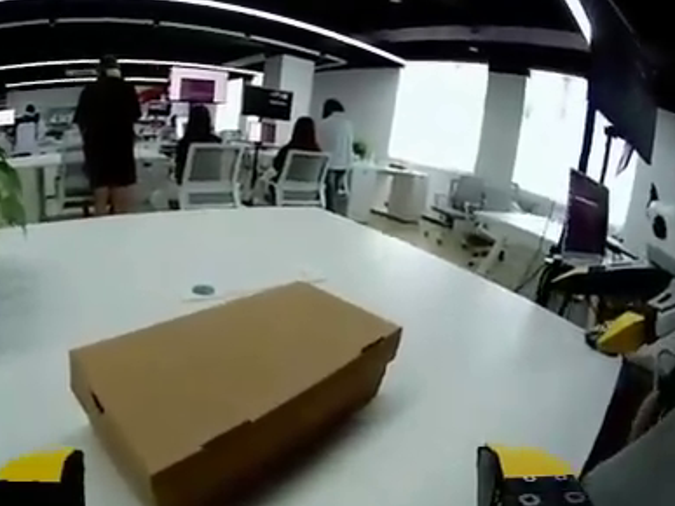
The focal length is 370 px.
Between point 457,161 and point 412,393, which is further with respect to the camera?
point 457,161

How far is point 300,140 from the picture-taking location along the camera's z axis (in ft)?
10.614

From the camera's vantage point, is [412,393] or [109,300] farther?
[109,300]

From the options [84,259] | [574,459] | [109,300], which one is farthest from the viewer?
[84,259]

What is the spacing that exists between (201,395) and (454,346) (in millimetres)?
439

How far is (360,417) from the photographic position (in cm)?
37.8

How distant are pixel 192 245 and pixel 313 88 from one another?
700.2cm

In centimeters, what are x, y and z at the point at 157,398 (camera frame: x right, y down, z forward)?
(-12.6, 10.3, 22.5)

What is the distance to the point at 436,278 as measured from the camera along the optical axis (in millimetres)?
870

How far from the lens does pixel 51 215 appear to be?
2417 mm

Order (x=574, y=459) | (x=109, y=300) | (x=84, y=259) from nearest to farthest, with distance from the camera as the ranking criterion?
(x=574, y=459) < (x=109, y=300) < (x=84, y=259)

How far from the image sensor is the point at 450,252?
13.756ft

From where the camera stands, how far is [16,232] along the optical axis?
72.2 cm

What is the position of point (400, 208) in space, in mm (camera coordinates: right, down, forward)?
(896, -634, 5174)

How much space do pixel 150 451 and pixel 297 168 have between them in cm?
314.6

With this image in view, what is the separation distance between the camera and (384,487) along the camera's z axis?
0.288 metres

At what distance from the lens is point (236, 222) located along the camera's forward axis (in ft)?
3.476

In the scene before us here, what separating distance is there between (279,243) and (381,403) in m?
0.589

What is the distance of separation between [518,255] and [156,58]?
21.040ft

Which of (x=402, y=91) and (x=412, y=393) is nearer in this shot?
(x=412, y=393)

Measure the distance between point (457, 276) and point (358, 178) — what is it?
3.741 meters

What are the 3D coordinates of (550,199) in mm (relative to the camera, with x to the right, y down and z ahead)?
(2873, -767, 4332)

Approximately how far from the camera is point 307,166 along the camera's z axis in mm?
3243
